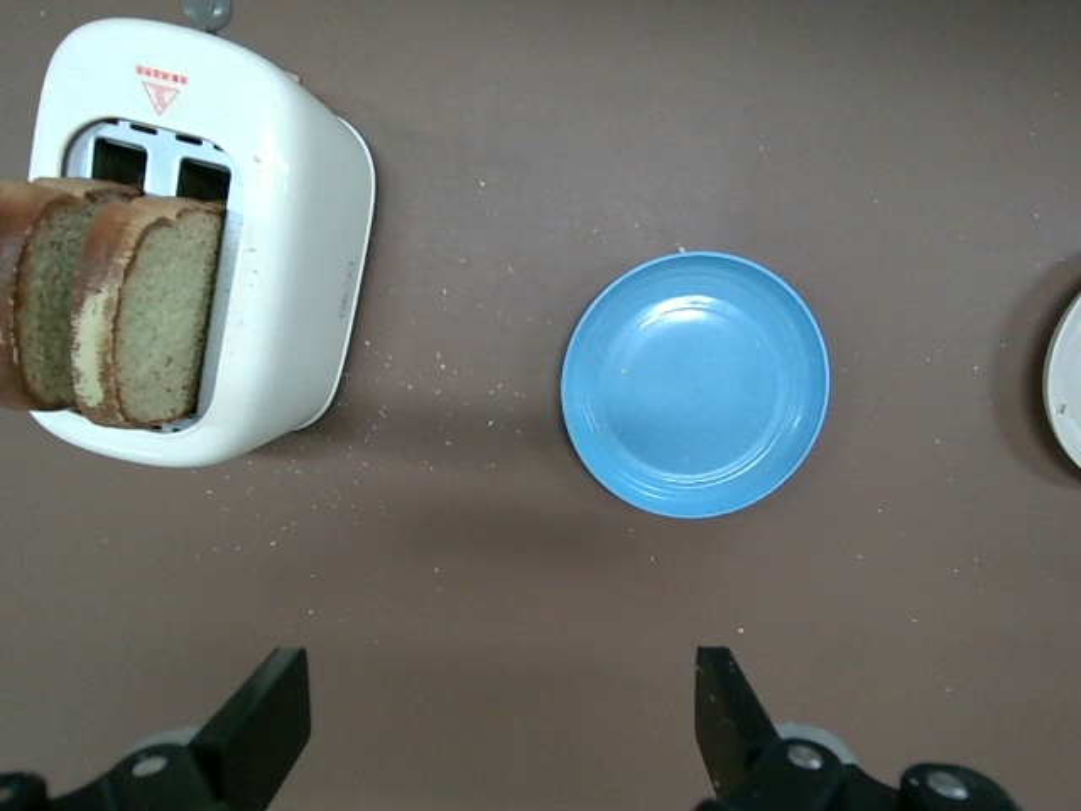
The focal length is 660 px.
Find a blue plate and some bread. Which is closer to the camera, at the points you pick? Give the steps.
Blue plate: at (696, 367), depth ≈ 49.6 cm
Bread: at (144, 283), depth ≈ 27.5 cm
Comparison: 27.5 < 49.6
Answer: bread
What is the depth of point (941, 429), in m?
0.519
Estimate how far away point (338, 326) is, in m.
0.450
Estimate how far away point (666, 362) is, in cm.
49.5
